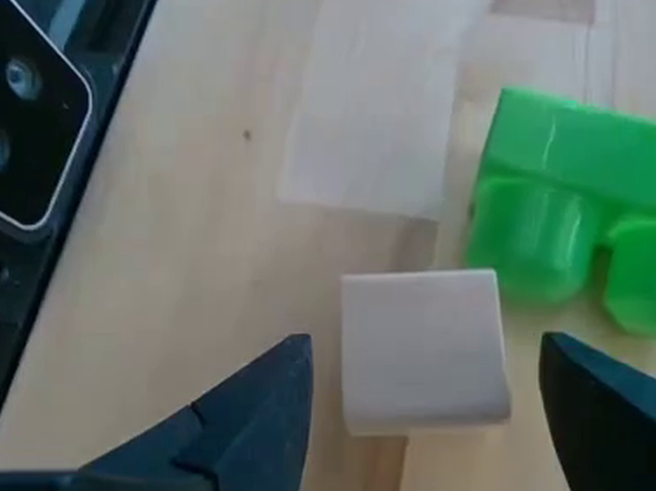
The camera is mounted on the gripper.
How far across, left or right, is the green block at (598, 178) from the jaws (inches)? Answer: right: 1.4
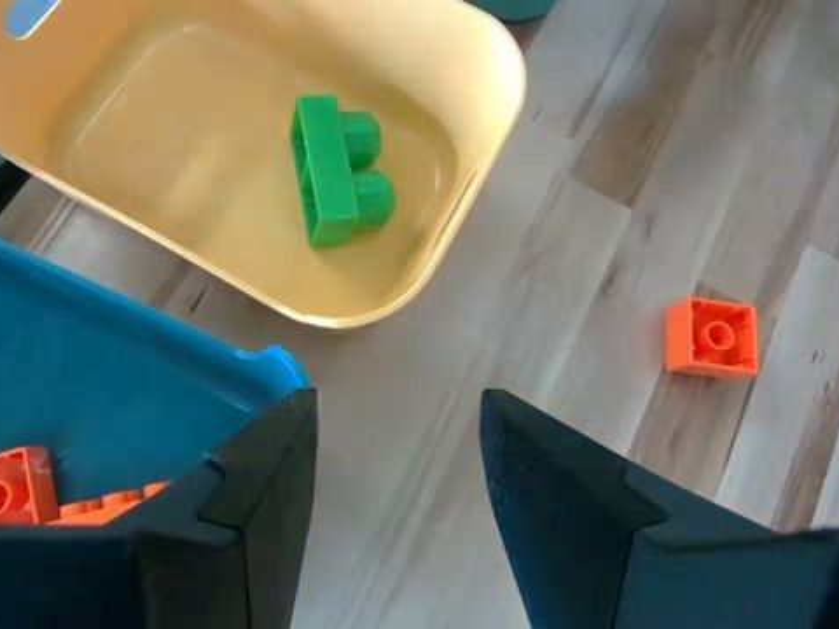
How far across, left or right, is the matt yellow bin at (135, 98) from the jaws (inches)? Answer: left: 4.9
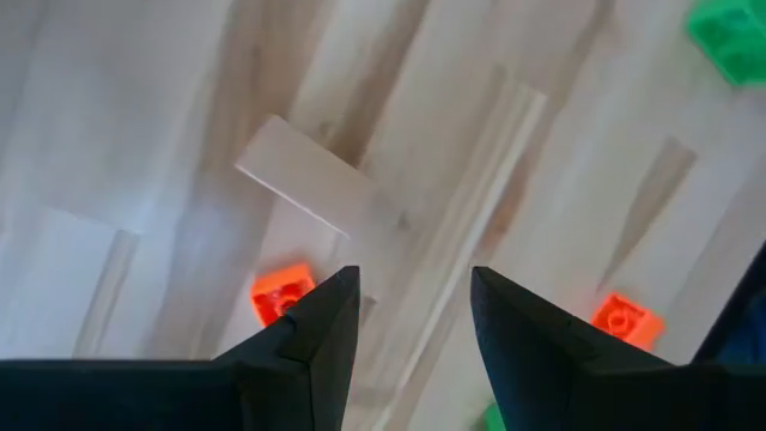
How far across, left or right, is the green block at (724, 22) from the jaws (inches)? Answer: right: 7.5
